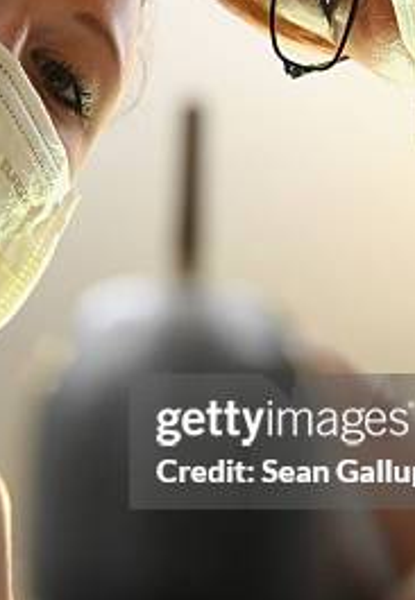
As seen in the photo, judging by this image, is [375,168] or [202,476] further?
[375,168]

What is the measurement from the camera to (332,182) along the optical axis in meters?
0.47

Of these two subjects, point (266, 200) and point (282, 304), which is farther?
point (266, 200)

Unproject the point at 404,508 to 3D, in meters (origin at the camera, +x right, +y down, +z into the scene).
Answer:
(0.04, 0.04, 0.22)

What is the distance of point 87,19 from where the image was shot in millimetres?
441

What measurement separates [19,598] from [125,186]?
19 centimetres

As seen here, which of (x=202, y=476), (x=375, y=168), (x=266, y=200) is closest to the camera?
(x=202, y=476)

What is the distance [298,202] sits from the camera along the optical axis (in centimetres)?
40

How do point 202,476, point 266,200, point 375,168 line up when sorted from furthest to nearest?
1. point 375,168
2. point 266,200
3. point 202,476

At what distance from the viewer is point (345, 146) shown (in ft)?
1.64

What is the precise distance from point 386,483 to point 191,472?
0.15 feet

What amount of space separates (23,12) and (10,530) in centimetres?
25

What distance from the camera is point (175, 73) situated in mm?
486

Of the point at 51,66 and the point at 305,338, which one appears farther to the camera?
the point at 51,66

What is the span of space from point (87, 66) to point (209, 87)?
3.3 inches

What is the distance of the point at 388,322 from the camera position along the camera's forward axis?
0.32 meters

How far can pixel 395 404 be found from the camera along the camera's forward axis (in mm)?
265

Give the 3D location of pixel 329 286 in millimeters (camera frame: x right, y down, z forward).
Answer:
(37, -4, 334)

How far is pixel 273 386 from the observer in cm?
22

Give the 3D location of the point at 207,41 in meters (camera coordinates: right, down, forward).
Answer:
(0.00, -0.12, 0.52)

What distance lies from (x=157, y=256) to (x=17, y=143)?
204mm

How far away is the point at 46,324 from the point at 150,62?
0.70ft

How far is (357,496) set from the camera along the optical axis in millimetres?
220
